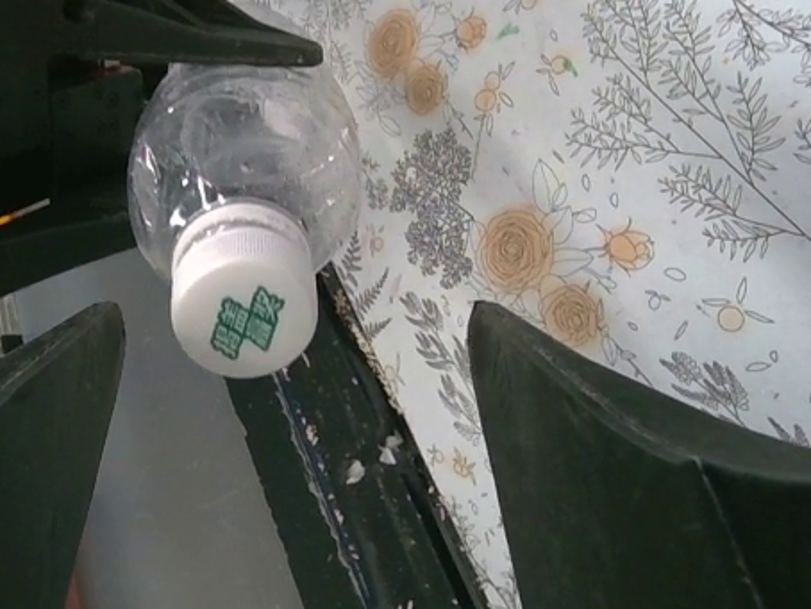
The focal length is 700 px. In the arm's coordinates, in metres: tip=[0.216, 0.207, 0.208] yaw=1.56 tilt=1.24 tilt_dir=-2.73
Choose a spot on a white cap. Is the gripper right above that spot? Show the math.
White cap: at (243, 293)
Going straight down, the gripper lands at: (296, 315)
Gap right in the image ≈ 0.003 m
Gap up in the image ≈ 0.003 m
Image right, in the arm's axes = (cos(yaw), sin(yaw)) = (cos(1.56), sin(1.56)) = (0.011, 1.000)
Image up, in the arm's axes = (-sin(yaw), cos(yaw)) = (-1.000, 0.011)
Move = gap right × image right + gap up × image up = 0.003 × (0.011, 1.000) + 0.003 × (-1.000, 0.011) = (-0.003, 0.003) m
New position = tip + move = (0.216, 0.207) + (-0.003, 0.003) = (0.213, 0.210) m
Length of the move = √((-0.003)² + 0.003²) = 0.004 m
Lined up (within 0.02 m)? 0.004 < 0.02, so yes
